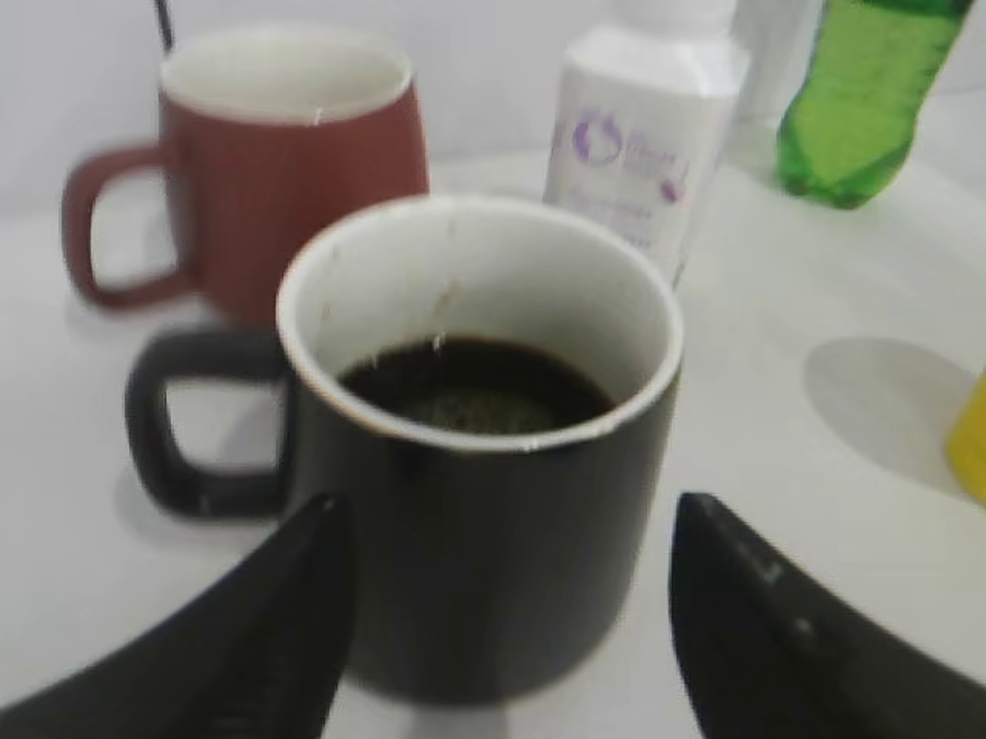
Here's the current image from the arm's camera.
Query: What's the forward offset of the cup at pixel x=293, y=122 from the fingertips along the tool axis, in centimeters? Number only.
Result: 12.3
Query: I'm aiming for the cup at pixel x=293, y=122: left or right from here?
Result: left
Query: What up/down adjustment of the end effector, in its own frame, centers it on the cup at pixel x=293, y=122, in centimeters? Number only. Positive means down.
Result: -5.7
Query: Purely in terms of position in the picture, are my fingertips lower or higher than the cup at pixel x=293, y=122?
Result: lower
